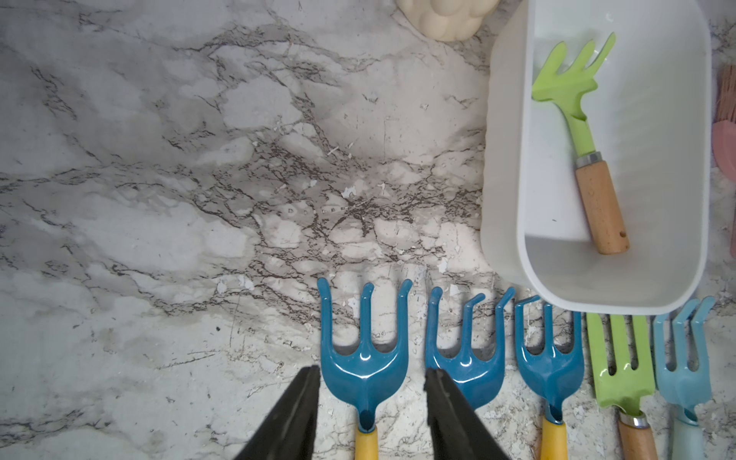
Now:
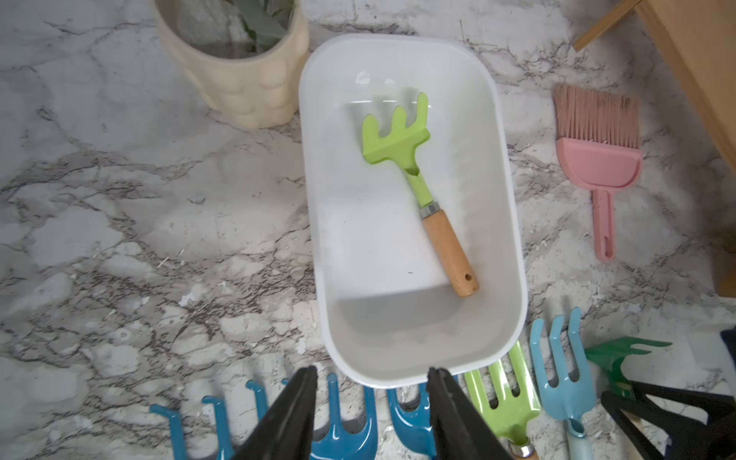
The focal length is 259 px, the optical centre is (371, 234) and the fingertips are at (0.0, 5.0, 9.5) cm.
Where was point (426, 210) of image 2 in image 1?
[586, 158]
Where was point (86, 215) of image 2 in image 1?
[273, 88]
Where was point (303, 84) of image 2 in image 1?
out of view
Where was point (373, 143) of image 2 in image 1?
[546, 80]
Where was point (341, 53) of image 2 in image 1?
out of view
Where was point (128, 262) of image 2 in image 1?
[303, 143]
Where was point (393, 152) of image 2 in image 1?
[559, 95]
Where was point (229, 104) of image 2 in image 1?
[441, 3]
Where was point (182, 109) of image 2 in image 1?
[370, 4]
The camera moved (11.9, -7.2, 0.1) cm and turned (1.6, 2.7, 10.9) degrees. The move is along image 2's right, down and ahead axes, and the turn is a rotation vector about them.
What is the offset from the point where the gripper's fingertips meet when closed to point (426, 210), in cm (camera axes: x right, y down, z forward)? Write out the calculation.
Same point in image 1: (586, 158)
Lens distortion: small
With the camera's turn undone = (586, 158) rotated by (-1.6, -2.7, -10.9) degrees = (548, 132)
Shift in x = 548 - 426 = 122 px
Pixels from centre = 548 - 371 = 177 px
Depth = (focal length * move right - pixels from centre * move ahead) / shift = (259 * 11.9 - 177 * 0.1) / 122 = (3082.1 - 17.7) / 122 = 3064.4 / 122 = 25.1 cm
Right of the camera = (x - centre x) * depth / focal length = (426 - 371) * 25.1 / 259 = 5.3 cm
Down from the camera = (y - centre y) * depth / focal length = (210 - 234) * 25.1 / 259 = -2.3 cm
Offset = (right, down, depth) - fingertips = (5.3, -2.3, 25.1) - (0.0, 5.0, 9.5) = (5.3, -7.3, 15.6) cm
Is that point where the fingertips would close? no
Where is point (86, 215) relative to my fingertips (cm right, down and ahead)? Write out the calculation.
Same point in image 1: (273, 88)
Lens distortion: small
With the camera's turn undone = (273, 88) rotated by (-1.6, -2.7, -10.9) degrees = (235, 117)
Shift in x = 235 - 86 = 149 px
Pixels from centre = 235 - 371 = -136 px
Depth = (focal length * move right - pixels from centre * move ahead) / shift = (259 * 11.9 - (-136) * 0.1) / 149 = (3082.1 - (-13.6)) / 149 = 3095.7 / 149 = 20.8 cm
Right of the camera: about -23.0 cm
Down from the camera: about -1.4 cm
Offset = (right, down, depth) - fingertips = (-23.0, -1.4, 20.8) - (0.0, 5.0, 9.5) = (-23.0, -6.4, 11.3) cm
Is that point where the fingertips would close? no
